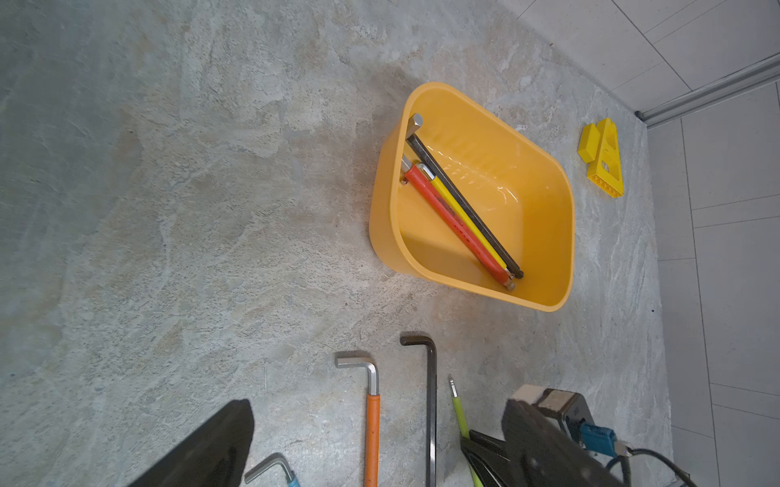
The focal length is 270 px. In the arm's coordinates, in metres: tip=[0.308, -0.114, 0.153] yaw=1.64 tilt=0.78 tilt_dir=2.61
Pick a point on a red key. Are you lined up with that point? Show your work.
Red key: at (456, 227)
Going straight down, the gripper lands at: (291, 347)
Offset right in the image ≈ 0.167 m
Offset up in the image ≈ 0.109 m
Image right, in the arm's axes = (cos(yaw), sin(yaw)) = (cos(1.64), sin(1.64)) = (-0.069, 0.998)
Image up, in the arm's axes = (-sin(yaw), cos(yaw)) = (-0.998, -0.069)
Move = offset right × image right + offset up × image up = 0.167 × (-0.069, 0.998) + 0.109 × (-0.998, -0.069) = (-0.120, 0.159) m
Goal = tip + move = (0.308, -0.114) + (-0.120, 0.159) = (0.188, 0.045) m
Length of the move = √((-0.120)² + 0.159²) = 0.199 m
Lined up (within 0.02 m)? 0.199 ≥ 0.02, so no
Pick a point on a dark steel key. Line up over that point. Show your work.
Dark steel key: at (464, 202)
Going straight down, the gripper lands at: (291, 347)
Offset right in the image ≈ 0.183 m
Offset up in the image ≈ 0.138 m
Image right, in the arm's axes = (cos(yaw), sin(yaw)) = (cos(1.64), sin(1.64)) = (-0.069, 0.998)
Image up, in the arm's axes = (-sin(yaw), cos(yaw)) = (-0.998, -0.069)
Move = offset right × image right + offset up × image up = 0.183 × (-0.069, 0.998) + 0.138 × (-0.998, -0.069) = (-0.150, 0.173) m
Goal = tip + move = (0.308, -0.114) + (-0.150, 0.173) = (0.158, 0.059) m
Length of the move = √((-0.150)² + 0.173²) = 0.229 m
Lined up before moving (within 0.02 m)? 0.229 ≥ 0.02, so no
